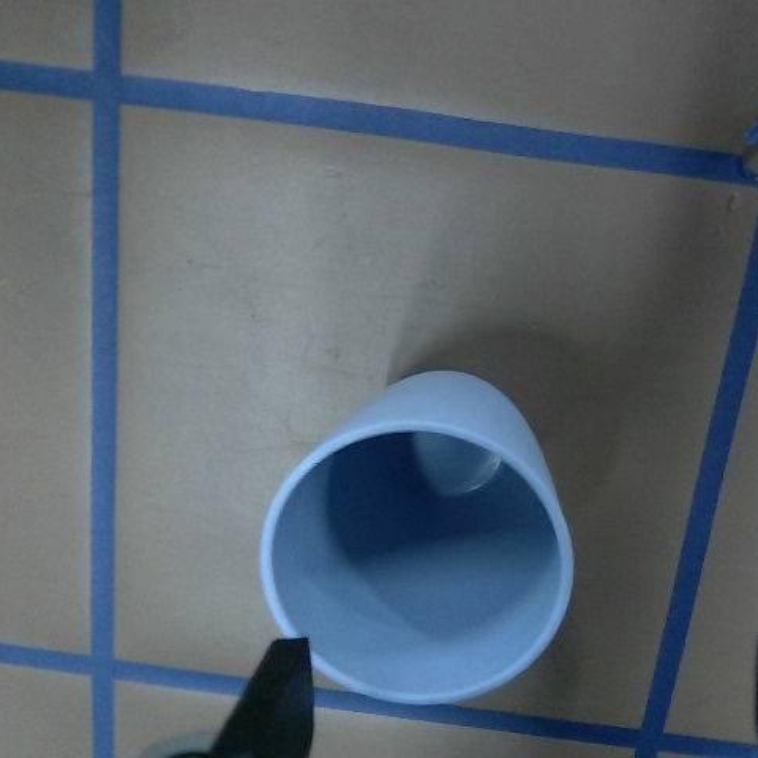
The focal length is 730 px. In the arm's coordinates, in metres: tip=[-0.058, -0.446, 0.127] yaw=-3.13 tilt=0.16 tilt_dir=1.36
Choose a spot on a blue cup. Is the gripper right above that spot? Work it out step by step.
Blue cup: pixel (416, 551)
Going straight down, the gripper lands at: (524, 444)
Error right in the picture ≈ -0.038 m
Error up in the picture ≈ -0.028 m
Picture right, in the arm's axes = (cos(yaw), sin(yaw)) = (cos(-3.13), sin(-3.13)) = (-1.000, -0.012)
Picture up, in the arm's axes = (-sin(yaw), cos(yaw)) = (0.012, -1.000)
Move = error right × picture right + error up × picture up = -0.038 × (-1.000, -0.012) + (-0.028) × (0.012, -1.000) = (0.038, 0.028) m
New position = tip + move = (-0.058, -0.446) + (0.038, 0.028) = (-0.020, -0.418) m
Length of the move = √(0.038² + 0.028²) = 0.047 m
Lined up (within 0.02 m)? 0.047 ≥ 0.02, so no
